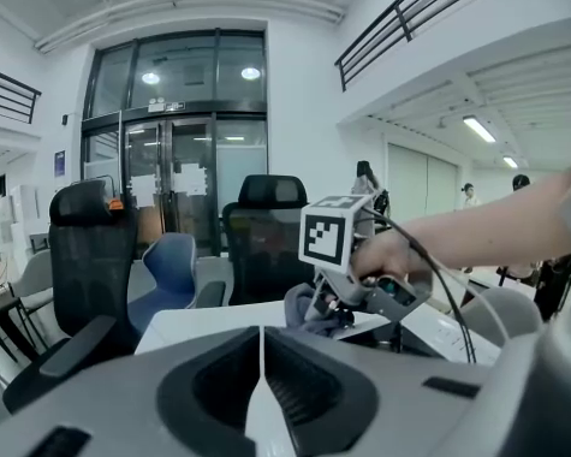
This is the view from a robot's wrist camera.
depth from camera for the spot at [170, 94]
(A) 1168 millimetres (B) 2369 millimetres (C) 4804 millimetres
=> B
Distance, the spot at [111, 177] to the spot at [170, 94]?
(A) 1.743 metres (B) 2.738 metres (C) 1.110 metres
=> A
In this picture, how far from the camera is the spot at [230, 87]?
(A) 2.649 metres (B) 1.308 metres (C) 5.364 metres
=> A
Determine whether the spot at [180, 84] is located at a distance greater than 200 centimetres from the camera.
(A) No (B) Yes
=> B
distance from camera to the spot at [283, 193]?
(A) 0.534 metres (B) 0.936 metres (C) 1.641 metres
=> B
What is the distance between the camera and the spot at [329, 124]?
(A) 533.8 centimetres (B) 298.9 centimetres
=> B
